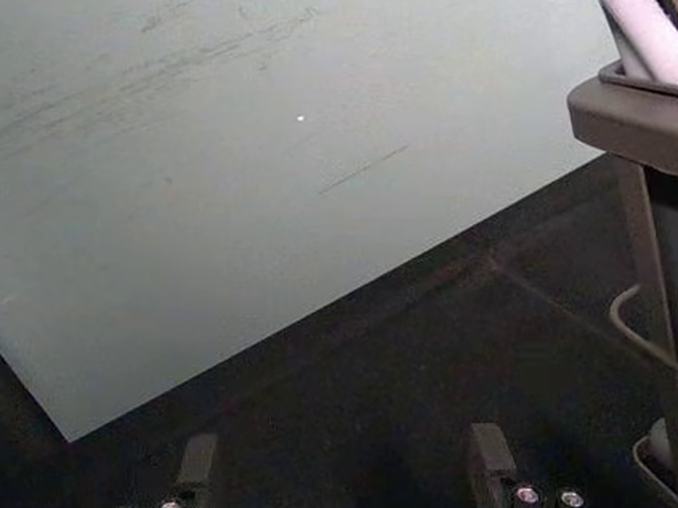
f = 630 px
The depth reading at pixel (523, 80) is 77.1 cm.
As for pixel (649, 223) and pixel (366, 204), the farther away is pixel (366, 204).
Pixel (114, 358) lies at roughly 70.9 cm from the camera.
